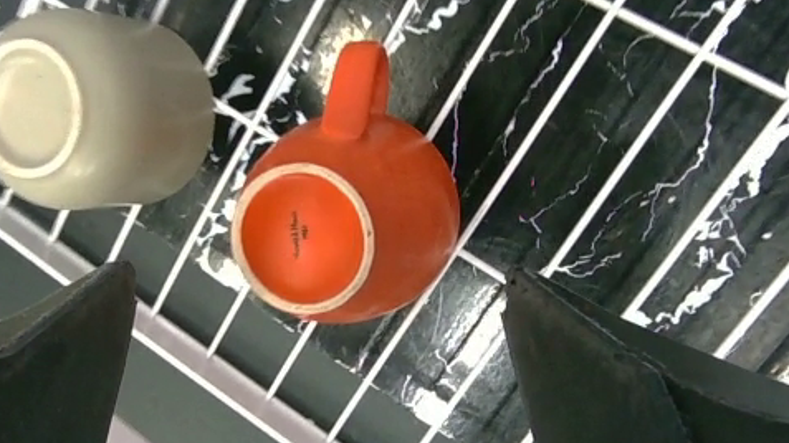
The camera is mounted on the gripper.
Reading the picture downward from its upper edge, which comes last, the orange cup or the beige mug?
the orange cup
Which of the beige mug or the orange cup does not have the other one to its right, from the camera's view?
the orange cup
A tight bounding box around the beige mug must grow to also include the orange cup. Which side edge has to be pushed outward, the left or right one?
right
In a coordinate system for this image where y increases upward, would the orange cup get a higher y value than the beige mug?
no
